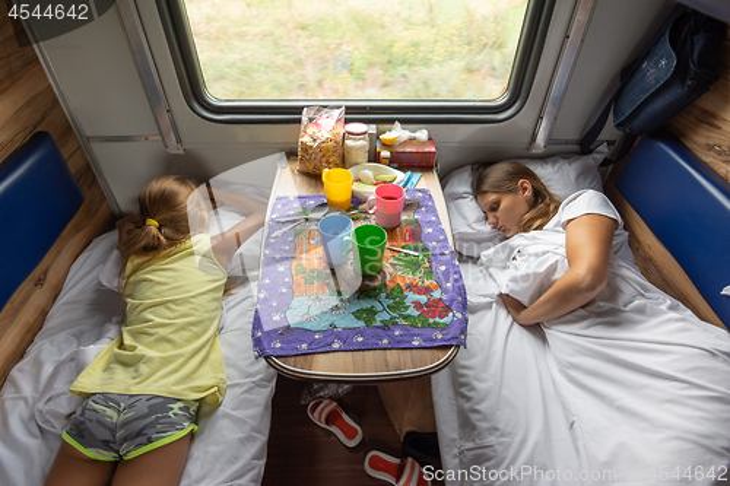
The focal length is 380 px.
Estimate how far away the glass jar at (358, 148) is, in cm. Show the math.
Edges: (354, 122), (354, 165)
True size across the view ≈ 18.4 cm
Apparent size = 165 - 122 = 43 px
Depth = focal length · true size / apparent size = 380 · 18.4 / 43 = 162.6 cm
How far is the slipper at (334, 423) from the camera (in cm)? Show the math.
Edges: (313, 401), (357, 445)
True size across the view ≈ 27.0 cm
Apparent size = √((357 - 313)² + (445 - 401)²) = 62 px
Depth = focal length · true size / apparent size = 380 · 27.0 / 62 = 165.5 cm
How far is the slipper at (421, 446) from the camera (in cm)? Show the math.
Edges: (402, 448), (439, 448)
True size across the view ≈ 14.8 cm
Apparent size = 439 - 402 = 37 px
Depth = focal length · true size / apparent size = 380 · 14.8 / 37 = 152.0 cm
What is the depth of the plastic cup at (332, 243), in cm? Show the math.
Edges: (332, 214), (332, 267)
True size across the view ≈ 16.5 cm
Apparent size = 267 - 214 = 53 px
Depth = focal length · true size / apparent size = 380 · 16.5 / 53 = 118.3 cm
